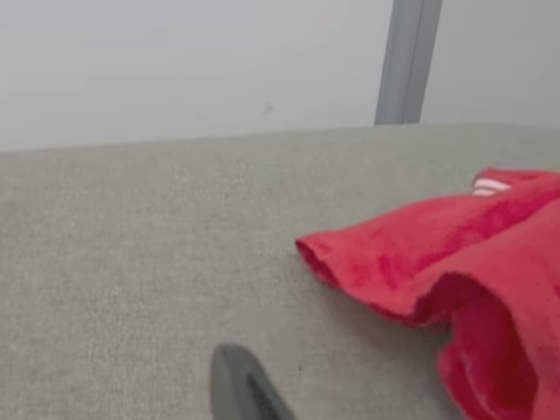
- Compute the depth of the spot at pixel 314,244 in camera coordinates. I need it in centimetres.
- About 31 cm.
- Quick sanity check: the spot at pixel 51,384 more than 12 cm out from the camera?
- Yes.
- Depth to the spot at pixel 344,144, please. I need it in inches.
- About 18 in.
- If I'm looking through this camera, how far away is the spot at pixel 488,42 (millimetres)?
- About 767 mm.
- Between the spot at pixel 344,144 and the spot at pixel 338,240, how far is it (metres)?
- About 0.16 m.
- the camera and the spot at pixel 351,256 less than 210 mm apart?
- No.
